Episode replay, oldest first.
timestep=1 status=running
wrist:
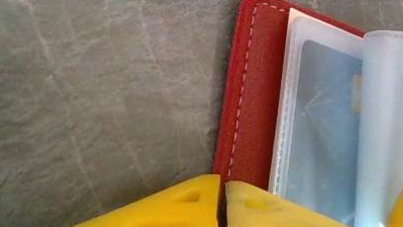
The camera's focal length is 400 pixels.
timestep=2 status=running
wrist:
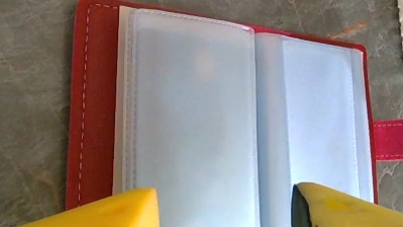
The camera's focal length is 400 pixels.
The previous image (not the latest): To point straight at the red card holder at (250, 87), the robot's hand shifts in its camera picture up.
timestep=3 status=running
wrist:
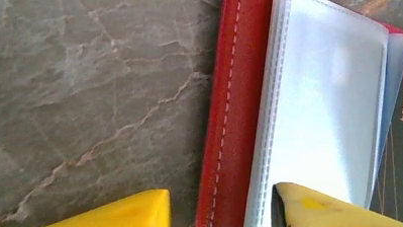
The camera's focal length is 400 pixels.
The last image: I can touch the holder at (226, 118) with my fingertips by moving 0.0 in right, 0.6 in up and 0.6 in forward.
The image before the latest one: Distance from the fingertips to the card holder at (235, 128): 2.1 in.
